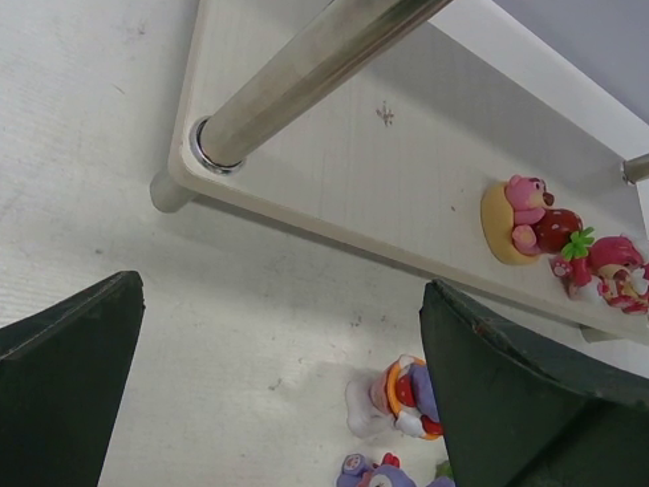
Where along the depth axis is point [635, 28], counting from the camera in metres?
roughly 0.662 m
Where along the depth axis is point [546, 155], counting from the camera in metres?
roughly 0.459 m
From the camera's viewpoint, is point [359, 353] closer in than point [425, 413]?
nope
